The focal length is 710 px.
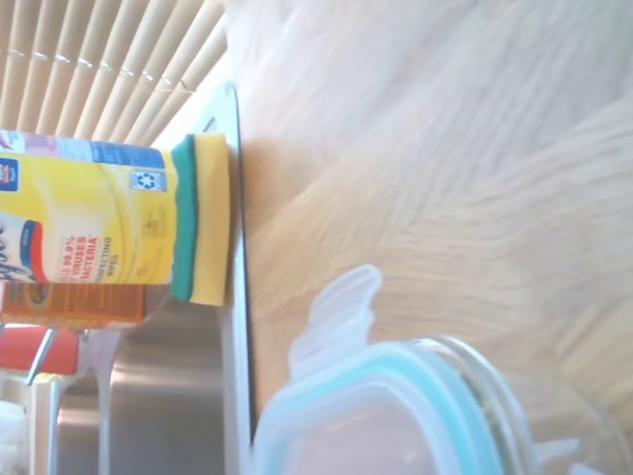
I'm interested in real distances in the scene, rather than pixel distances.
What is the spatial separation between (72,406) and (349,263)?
79.0 cm

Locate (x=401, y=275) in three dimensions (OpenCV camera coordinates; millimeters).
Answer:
(34, 15, 283)

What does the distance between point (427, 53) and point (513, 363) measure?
0.123 m

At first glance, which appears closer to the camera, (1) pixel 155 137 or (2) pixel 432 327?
(2) pixel 432 327

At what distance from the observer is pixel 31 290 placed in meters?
0.591

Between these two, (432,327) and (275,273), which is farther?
(275,273)

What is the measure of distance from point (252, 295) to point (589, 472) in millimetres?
253

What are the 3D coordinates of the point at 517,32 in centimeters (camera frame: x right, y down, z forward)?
(6.5, -6.6, 23.2)

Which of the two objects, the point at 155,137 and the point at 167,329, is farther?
the point at 155,137

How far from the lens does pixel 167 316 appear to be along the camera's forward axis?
22.33 inches

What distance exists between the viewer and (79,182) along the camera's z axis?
0.485 meters

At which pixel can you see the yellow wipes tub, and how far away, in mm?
(60, 222), 478 mm

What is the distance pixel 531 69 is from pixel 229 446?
11.41 inches

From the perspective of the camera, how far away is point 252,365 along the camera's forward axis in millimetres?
415

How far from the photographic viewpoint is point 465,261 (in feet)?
0.817

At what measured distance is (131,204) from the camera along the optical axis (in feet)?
1.638

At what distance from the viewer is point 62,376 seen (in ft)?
3.334

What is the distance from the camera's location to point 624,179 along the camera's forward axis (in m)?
0.193
